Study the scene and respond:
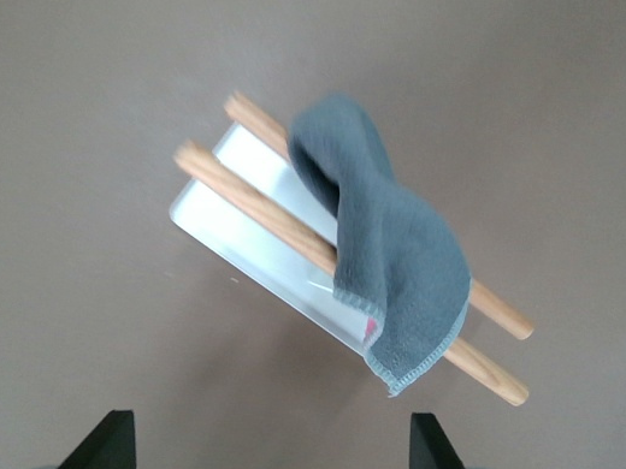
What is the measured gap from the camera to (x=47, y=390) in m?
0.335

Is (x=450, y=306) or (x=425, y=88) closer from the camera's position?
(x=450, y=306)

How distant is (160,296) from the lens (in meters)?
0.352

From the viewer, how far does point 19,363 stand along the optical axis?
33.2cm

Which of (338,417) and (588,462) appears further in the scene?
(588,462)

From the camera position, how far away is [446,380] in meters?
0.399

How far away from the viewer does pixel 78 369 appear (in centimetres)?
34.0

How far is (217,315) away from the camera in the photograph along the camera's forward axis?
14.17 inches

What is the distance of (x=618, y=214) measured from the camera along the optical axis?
0.433m

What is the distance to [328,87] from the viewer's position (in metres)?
0.379

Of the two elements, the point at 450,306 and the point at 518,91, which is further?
the point at 518,91

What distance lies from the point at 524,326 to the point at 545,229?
15.3 cm

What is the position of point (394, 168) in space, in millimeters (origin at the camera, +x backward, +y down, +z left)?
(-390, -54, -67)

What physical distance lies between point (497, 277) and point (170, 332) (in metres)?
0.279

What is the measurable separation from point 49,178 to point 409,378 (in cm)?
28.8

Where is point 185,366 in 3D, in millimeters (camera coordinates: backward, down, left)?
(-355, 102, 98)

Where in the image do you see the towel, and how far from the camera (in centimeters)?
[391, 253], 20.6 centimeters

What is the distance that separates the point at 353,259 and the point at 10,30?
312mm
